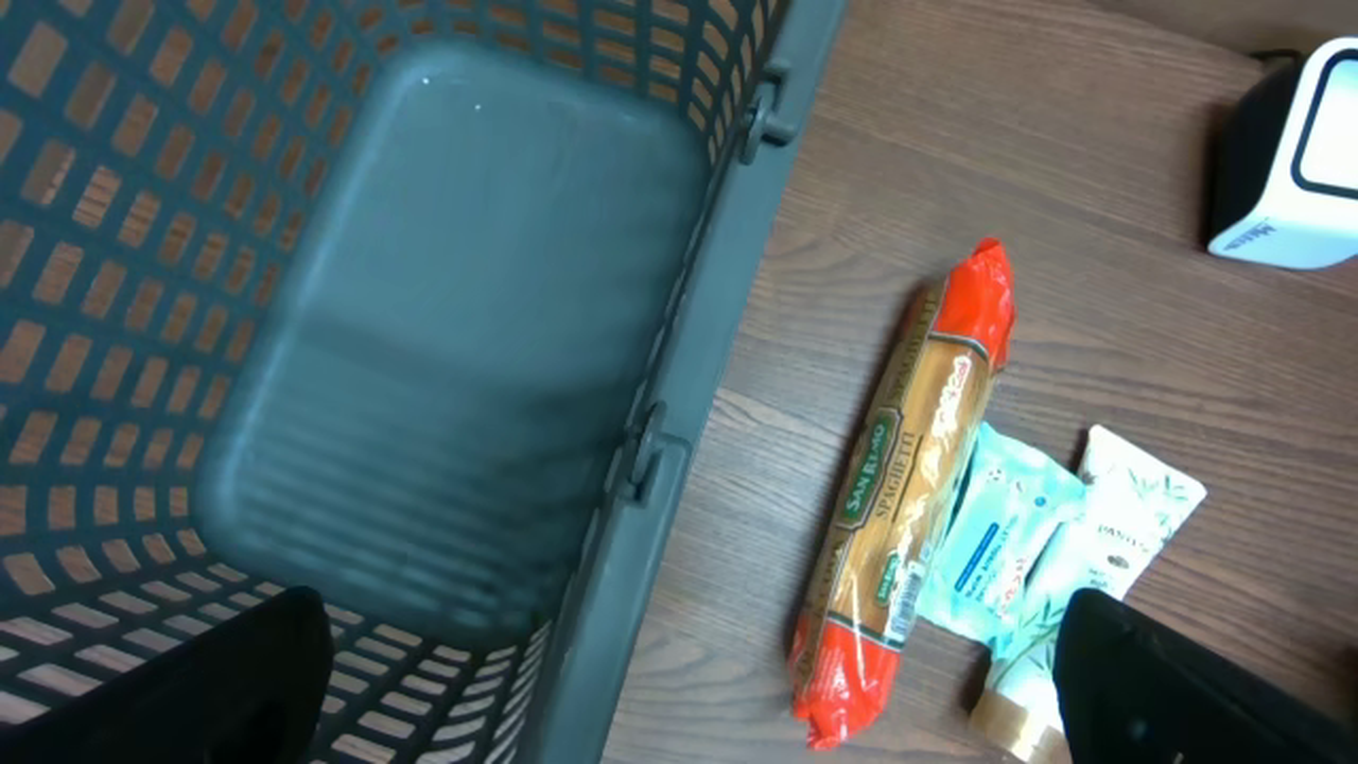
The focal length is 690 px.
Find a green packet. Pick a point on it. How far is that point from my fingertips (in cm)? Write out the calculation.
Where the fingertips would meet: at (676, 627), depth ≈ 9.5 cm
Green packet: at (1021, 495), depth ≈ 42.4 cm
Ahead = object depth − fingertip depth = 42.4 − 9.5 = 32.9 cm
Right of the fingertips ≈ 21.0 cm
Down from the fingertips ≈ 3.5 cm
Distance = √(ahead² + right² + down²) = √(32.9² + 21.0² + 3.5²) = 39.2 cm
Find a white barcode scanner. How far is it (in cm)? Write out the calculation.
Pixel: (1284, 192)
Opposite edges: (1282, 68), (1282, 266)
Size in the image = 266 − 68 = 198 px
True size ≈ 13.1 cm
Distance from the camera = focal length × true size ÷ size in the image = 690 × 13.1 ÷ 198 = 45.7 cm
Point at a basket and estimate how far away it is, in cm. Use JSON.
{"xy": [389, 219], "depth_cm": 44.3}
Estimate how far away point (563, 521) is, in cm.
41.9
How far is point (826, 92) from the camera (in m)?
0.50
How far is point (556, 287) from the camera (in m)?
0.44
